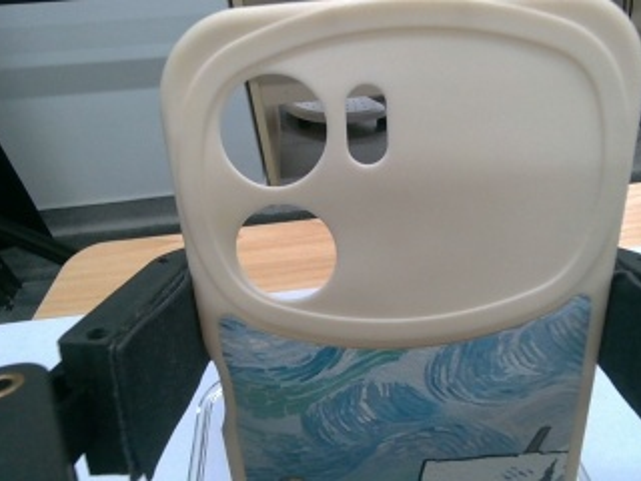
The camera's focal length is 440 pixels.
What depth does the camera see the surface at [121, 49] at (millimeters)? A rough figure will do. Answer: 1133 mm
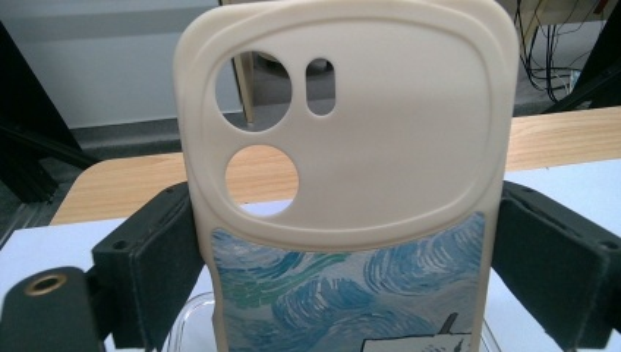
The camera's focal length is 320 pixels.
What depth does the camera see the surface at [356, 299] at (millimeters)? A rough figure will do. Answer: 82 mm
